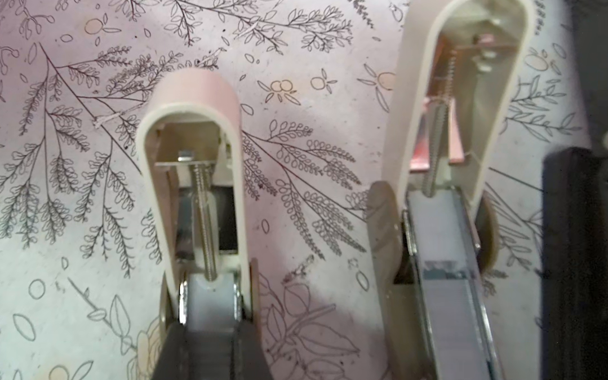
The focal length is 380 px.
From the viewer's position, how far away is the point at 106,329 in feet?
0.395

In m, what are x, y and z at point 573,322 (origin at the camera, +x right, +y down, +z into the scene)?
(0.071, 0.032, 0.131)

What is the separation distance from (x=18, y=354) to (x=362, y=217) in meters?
0.122

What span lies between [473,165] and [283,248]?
0.200ft

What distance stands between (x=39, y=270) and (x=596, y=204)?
7.03 inches

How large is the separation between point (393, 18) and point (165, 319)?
145mm

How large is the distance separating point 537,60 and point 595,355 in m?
0.099

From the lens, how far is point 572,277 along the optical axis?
13.5 centimetres

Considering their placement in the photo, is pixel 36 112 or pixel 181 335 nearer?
pixel 181 335

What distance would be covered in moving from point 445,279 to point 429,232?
12 mm

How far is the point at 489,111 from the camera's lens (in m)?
0.105

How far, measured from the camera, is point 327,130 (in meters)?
0.151

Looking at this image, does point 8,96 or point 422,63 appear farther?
point 8,96

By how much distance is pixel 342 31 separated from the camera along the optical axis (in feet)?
0.544

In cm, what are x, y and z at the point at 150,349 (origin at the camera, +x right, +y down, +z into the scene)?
(-4.9, 4.7, 12.1)

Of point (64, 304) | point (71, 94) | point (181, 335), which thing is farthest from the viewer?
point (71, 94)

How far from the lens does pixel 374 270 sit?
0.446 feet

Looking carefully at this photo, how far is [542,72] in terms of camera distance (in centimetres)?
16.7

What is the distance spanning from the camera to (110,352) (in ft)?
0.390

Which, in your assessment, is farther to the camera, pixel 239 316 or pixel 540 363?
pixel 540 363

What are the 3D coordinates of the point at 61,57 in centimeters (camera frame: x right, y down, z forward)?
(-11.0, -5.6, 14.9)

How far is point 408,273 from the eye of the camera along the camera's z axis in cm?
12.1

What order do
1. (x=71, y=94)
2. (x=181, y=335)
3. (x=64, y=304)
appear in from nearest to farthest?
1. (x=181, y=335)
2. (x=64, y=304)
3. (x=71, y=94)
